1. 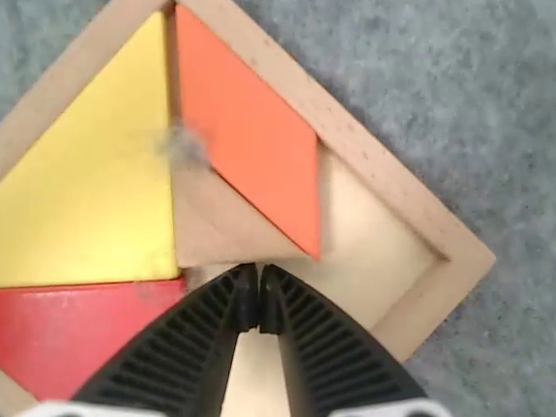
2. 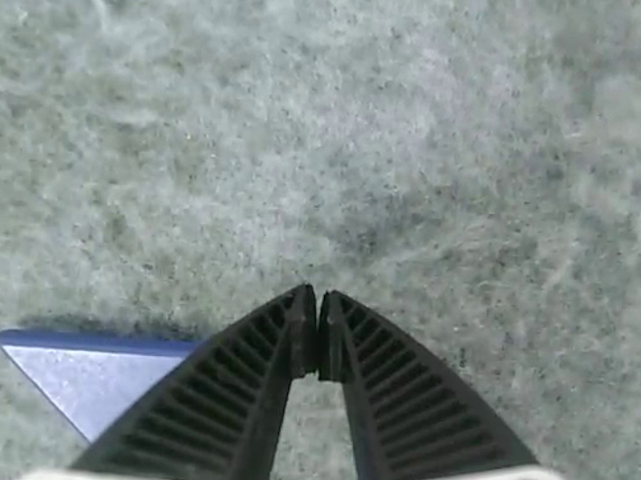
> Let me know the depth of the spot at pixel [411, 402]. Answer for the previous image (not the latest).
about 7.9 cm
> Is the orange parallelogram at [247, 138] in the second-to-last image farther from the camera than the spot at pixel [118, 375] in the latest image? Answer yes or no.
no
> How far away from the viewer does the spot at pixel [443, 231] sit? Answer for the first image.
about 12.0 cm
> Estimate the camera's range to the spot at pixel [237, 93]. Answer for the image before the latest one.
about 11.5 cm
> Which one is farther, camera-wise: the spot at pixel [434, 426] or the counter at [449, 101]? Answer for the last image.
the counter at [449, 101]
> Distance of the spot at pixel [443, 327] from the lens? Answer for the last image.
about 14.9 cm
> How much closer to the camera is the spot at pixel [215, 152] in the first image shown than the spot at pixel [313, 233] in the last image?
3.1 cm
